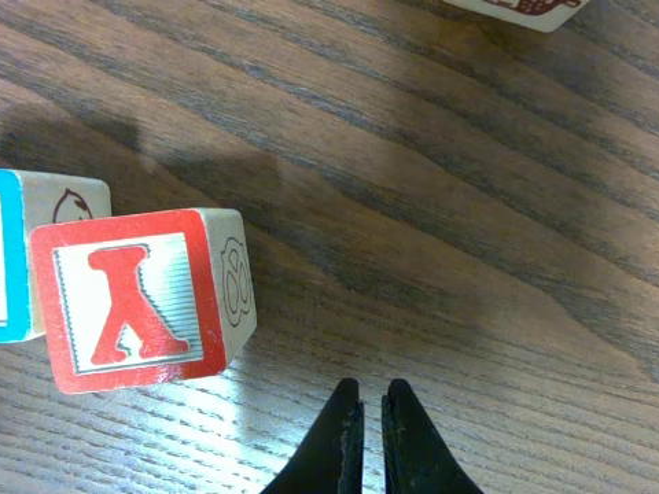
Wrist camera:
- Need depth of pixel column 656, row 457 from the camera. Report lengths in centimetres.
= 11.1
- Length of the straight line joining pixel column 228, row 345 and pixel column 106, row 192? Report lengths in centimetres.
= 5.1
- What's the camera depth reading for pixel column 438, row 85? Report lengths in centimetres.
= 10.6
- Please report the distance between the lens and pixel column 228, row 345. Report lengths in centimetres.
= 8.3
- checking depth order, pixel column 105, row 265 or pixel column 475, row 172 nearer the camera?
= pixel column 105, row 265
